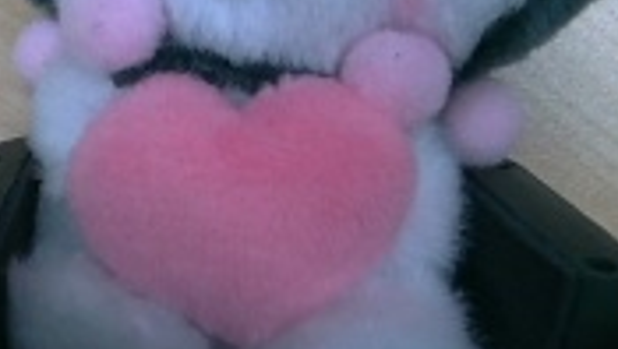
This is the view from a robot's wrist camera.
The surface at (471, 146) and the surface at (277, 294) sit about 3 centimetres from each other.
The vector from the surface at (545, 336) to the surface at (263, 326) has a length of 3 centimetres.
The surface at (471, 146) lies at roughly 9 centimetres from the camera.
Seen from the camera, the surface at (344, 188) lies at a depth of 8 centimetres.
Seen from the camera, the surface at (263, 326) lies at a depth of 8 centimetres.
